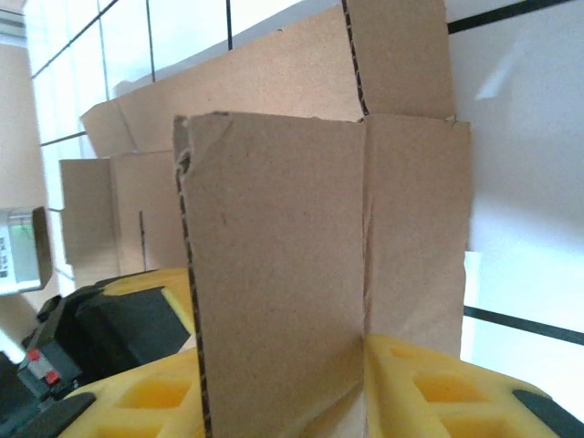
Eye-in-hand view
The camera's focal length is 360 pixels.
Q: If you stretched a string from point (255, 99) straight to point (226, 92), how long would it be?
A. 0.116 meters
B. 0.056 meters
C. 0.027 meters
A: C
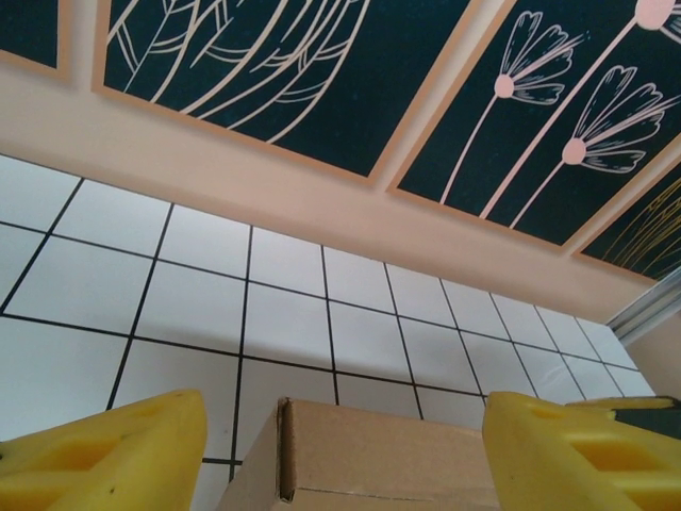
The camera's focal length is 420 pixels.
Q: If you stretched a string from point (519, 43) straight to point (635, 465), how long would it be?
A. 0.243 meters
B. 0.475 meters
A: B
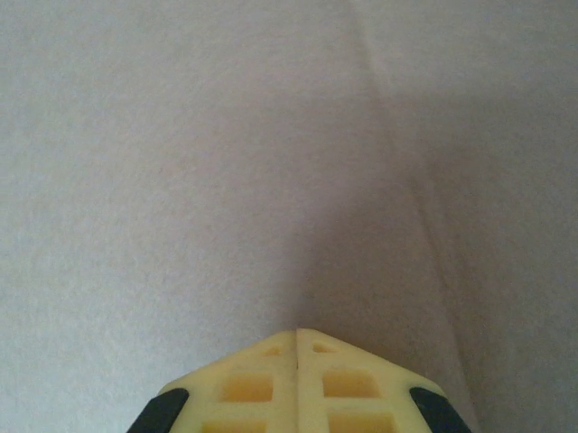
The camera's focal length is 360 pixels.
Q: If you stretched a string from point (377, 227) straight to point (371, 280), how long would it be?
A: 0.014 meters
